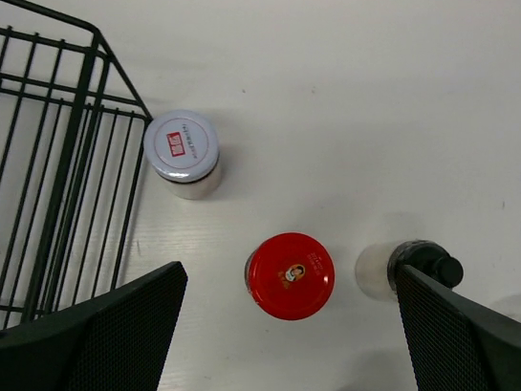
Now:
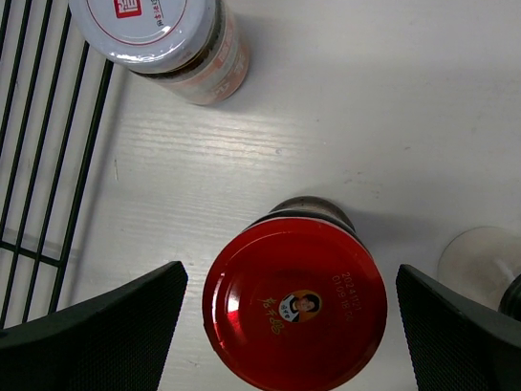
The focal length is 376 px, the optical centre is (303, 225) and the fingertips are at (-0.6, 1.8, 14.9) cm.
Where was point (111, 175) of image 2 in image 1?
[135, 252]
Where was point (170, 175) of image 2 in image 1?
[176, 246]
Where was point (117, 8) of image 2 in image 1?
[172, 152]
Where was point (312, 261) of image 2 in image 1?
[297, 250]
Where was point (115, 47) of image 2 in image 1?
[168, 169]
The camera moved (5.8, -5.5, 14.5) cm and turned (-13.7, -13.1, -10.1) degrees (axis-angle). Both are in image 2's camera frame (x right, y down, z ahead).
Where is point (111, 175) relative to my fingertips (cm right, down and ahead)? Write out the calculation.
In image 1: (135, 252)
Lens distortion: small
With the camera's turn undone = (135, 252) rotated by (13.7, 13.1, 10.1) degrees = (234, 142)
Shift in x = 234 - 111 = 123 px
Pixels from centre = 234 - 303 = -69 px
Depth = (focal length * move right - pixels from centre * move ahead) / shift = (376 * 5.8 - (-69) * 14.5) / 123 = (2180.8 - (-1000.5)) / 123 = 3181.3 / 123 = 25.9 cm
Right of the camera ≈ -13.4 cm
Down from the camera ≈ -3.5 cm
Offset = (right, down, depth) - fingertips = (-13.4, -3.5, 25.9) - (-0.6, 1.8, 14.9) = (-12.8, -5.3, 11.0) cm
Would the fingertips close on that exact spot? no
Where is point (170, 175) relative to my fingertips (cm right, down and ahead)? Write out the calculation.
In image 1: (176, 246)
Lens distortion: small
With the camera's turn undone = (176, 246) rotated by (13.7, 13.1, 10.1) degrees = (271, 142)
Shift in x = 271 - 170 = 101 px
Pixels from centre = 271 - 303 = -32 px
Depth = (focal length * move right - pixels from centre * move ahead) / shift = (376 * 5.8 - (-32) * 14.5) / 101 = (2180.8 - (-464)) / 101 = 2644.8 / 101 = 26.2 cm
Right of the camera = (x - centre x) * depth / focal length = (170 - 303) * 26.2 / 376 = -9.3 cm
Down from the camera = (y - centre y) * depth / focal length = (175 - 225) * 26.2 / 376 = -3.5 cm
Offset = (right, down, depth) - fingertips = (-9.3, -3.5, 26.2) - (-0.6, 1.8, 14.9) = (-8.7, -5.3, 11.3) cm
Would the fingertips close on that exact spot? no
